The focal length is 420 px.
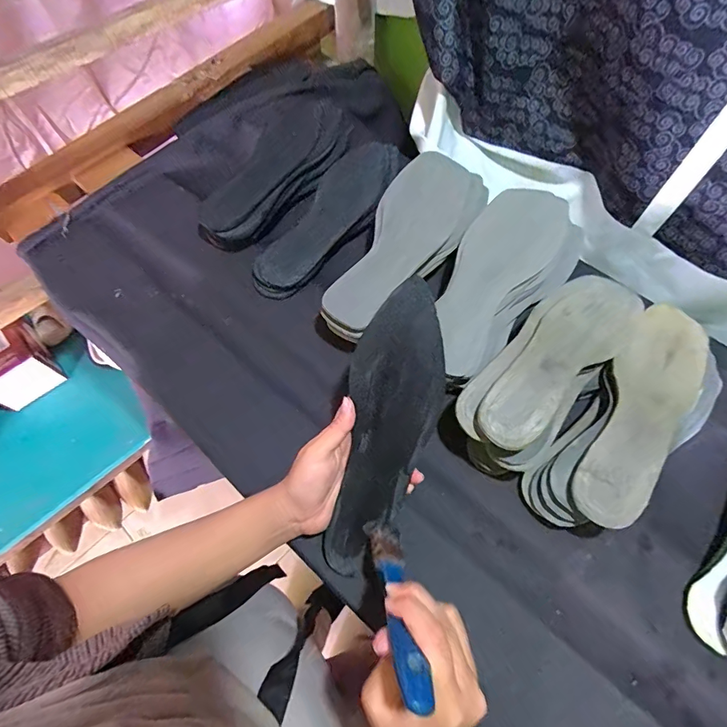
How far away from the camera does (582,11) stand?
0.524 m

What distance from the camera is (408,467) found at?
360 millimetres

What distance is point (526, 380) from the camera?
371 mm

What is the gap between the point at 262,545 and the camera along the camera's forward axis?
0.357 meters

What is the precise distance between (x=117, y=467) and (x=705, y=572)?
790mm

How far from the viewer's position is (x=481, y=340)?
1.376 ft

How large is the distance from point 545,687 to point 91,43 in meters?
0.719

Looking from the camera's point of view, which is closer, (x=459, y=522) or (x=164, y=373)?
(x=459, y=522)

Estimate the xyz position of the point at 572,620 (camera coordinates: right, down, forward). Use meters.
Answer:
(0.181, 0.222, 0.360)

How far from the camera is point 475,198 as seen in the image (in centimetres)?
48.9

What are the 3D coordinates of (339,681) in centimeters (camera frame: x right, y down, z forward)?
(-2.8, 37.9, 49.8)

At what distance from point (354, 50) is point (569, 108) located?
38.7 cm

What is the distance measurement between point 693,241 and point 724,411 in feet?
0.830

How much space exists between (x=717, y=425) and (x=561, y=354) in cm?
20.4

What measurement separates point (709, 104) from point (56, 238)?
2.595ft

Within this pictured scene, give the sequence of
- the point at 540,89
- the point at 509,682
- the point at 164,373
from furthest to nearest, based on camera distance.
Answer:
the point at 540,89
the point at 164,373
the point at 509,682

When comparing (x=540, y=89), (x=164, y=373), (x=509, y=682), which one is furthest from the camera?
(x=540, y=89)

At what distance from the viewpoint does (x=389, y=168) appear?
22.63 inches

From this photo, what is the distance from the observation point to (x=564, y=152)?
63.8 cm

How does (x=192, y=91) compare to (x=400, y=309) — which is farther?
(x=192, y=91)

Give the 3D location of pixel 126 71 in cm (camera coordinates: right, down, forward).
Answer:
(-49.1, -60.5, 86.3)

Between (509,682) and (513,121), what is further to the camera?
(513,121)

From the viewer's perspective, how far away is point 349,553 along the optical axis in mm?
370
